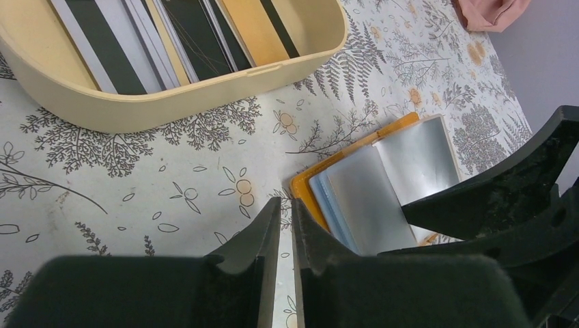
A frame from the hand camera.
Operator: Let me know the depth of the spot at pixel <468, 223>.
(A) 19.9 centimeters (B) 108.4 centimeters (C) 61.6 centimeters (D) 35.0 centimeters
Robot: A
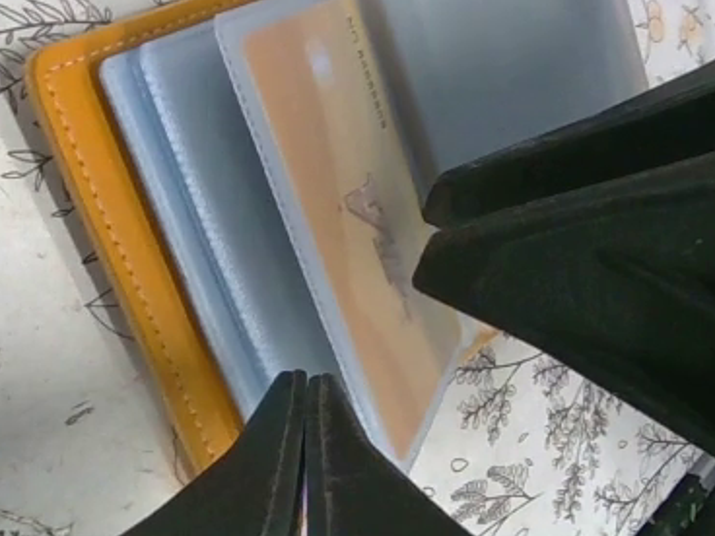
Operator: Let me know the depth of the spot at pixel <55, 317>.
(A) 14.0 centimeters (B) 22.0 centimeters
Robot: A
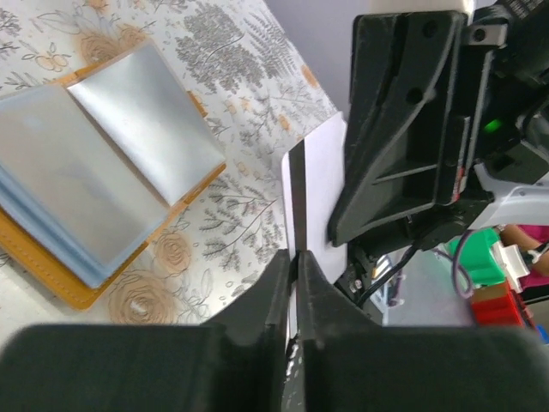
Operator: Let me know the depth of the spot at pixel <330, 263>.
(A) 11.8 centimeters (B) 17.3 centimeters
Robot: B
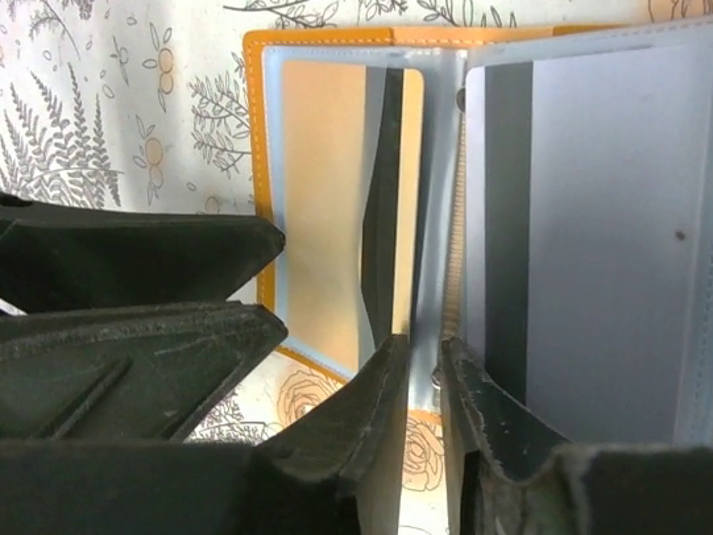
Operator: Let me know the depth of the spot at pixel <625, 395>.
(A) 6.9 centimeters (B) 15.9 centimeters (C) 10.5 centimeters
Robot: C
